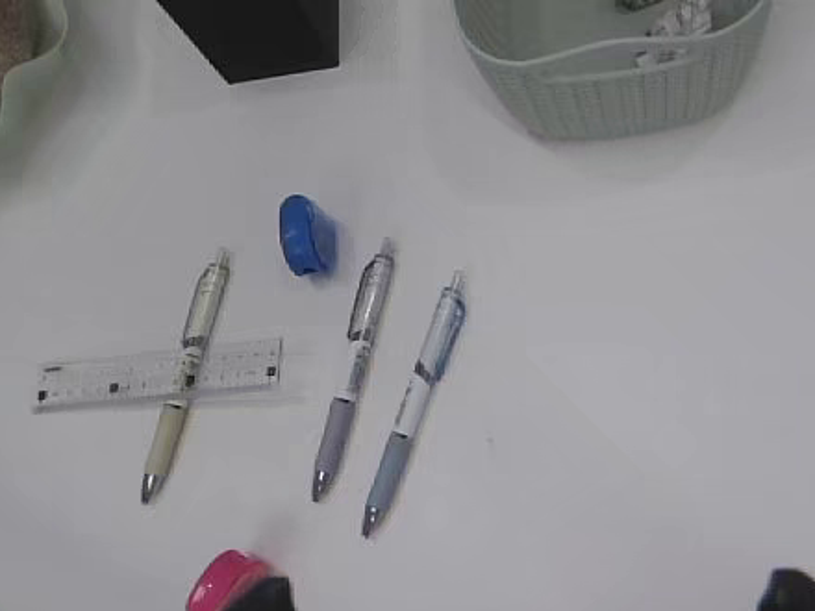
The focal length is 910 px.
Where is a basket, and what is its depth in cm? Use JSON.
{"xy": [556, 60], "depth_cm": 40.9}
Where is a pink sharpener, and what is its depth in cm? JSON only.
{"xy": [232, 574], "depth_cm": 45.1}
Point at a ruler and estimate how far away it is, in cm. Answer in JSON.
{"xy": [239, 365], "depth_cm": 50.9}
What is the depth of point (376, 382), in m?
0.493
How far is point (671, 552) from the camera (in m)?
0.443
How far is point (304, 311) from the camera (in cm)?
51.2
